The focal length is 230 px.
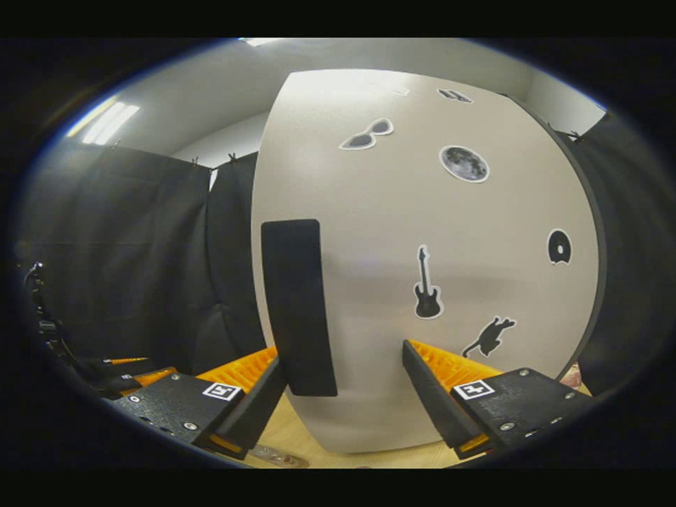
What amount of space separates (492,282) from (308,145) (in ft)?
0.585

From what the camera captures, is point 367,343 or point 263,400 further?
point 367,343

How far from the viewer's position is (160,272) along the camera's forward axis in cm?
68.4

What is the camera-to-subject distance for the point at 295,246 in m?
0.110

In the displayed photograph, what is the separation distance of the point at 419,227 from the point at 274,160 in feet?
0.403

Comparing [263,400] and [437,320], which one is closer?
[263,400]

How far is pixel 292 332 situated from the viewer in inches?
4.36

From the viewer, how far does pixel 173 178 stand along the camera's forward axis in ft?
2.297

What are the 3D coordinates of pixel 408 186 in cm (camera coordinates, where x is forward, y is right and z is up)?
(14.0, 4.8, 5.2)

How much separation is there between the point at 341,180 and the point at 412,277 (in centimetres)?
8.9

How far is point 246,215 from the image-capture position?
111.1 centimetres

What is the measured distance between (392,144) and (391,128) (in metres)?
0.018

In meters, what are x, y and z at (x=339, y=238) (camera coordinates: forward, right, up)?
(0.146, 0.001, 0.011)

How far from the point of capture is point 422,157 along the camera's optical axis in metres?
0.140

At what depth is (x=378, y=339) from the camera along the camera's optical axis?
0.457ft

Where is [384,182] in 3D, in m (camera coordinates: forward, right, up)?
(0.143, 0.031, 0.056)

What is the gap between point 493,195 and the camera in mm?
129

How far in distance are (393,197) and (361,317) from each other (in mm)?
93

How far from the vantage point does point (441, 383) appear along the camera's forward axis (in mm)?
77

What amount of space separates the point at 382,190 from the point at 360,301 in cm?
8.5
